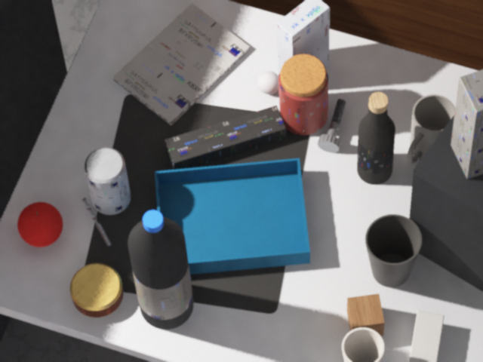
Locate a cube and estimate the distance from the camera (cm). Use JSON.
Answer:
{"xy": [365, 313], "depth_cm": 317.8}

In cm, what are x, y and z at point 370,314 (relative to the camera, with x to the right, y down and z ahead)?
(20.5, 21.3, 317.6)

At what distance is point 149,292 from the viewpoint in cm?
311.3

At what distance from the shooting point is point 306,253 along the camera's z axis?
324.5cm

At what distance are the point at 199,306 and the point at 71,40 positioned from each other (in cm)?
132.4

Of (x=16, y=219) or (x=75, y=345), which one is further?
(x=75, y=345)

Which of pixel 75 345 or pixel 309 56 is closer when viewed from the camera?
pixel 309 56

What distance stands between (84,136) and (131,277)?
280 millimetres

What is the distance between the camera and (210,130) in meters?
3.359

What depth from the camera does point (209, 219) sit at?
10.889 feet

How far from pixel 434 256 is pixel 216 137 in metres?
0.419

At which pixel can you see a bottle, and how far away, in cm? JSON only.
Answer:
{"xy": [376, 142], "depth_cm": 321.7}

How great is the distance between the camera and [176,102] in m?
3.417

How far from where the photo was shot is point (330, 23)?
3790mm

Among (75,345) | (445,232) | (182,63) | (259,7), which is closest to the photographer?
(445,232)

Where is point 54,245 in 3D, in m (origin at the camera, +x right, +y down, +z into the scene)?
(-0.310, 0.107, 3.311)

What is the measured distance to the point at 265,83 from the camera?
3401mm

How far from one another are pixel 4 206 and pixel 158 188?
599 mm

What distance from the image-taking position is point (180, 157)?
10.946 ft
